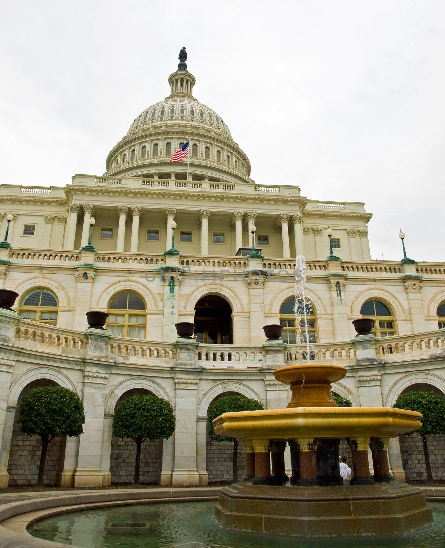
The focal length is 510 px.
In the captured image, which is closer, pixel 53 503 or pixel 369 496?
pixel 369 496

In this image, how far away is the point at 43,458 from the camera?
19.5 metres

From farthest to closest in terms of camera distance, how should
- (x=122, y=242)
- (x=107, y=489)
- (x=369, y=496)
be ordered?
(x=122, y=242)
(x=107, y=489)
(x=369, y=496)

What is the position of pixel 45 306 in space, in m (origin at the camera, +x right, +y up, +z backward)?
(-11.13, -2.01, -31.84)

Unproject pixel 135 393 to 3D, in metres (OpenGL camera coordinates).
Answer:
(-4.09, -5.63, -23.95)

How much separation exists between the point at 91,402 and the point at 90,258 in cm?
1302

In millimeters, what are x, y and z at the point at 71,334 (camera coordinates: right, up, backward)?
(-6513, -2628, -21938)

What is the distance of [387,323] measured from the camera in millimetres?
33688

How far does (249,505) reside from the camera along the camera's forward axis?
38.0ft

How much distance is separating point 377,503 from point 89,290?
24040mm

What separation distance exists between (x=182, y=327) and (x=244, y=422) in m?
12.1

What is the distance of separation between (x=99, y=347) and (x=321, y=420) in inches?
521

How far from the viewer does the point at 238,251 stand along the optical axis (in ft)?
142

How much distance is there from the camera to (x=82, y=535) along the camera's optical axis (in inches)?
424

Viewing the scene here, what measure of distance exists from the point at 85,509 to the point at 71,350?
8817 millimetres

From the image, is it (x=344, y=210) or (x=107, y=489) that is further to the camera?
(x=344, y=210)

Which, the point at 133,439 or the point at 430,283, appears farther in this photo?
the point at 430,283

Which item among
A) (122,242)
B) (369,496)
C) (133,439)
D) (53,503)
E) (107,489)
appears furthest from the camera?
(122,242)

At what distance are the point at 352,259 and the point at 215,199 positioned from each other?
69.2ft

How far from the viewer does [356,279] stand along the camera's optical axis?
34.0 meters

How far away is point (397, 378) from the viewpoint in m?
23.4

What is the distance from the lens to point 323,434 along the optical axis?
11.9 m

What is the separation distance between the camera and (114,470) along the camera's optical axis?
22938mm
